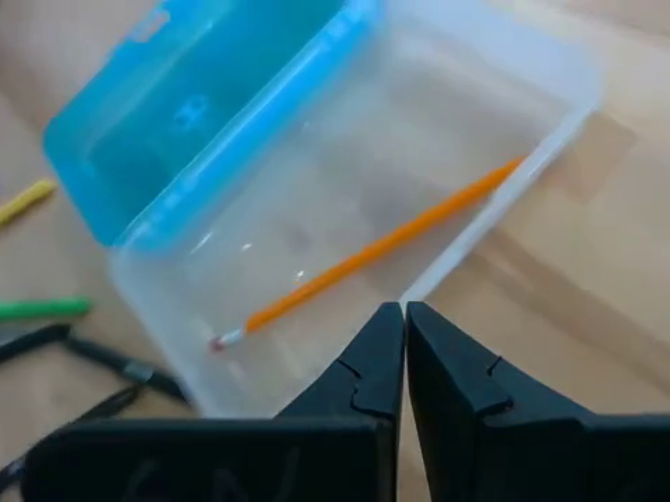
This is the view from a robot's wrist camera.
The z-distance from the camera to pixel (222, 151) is 26.4 cm.
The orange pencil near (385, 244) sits 21.9 cm from the camera.
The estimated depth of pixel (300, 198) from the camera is 25.0 cm.
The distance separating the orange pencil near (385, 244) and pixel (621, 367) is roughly 11.1 cm.
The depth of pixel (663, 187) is 18.1 cm.
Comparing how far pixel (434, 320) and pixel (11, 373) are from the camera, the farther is pixel (11, 373).
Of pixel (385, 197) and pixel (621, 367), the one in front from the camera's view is pixel (621, 367).
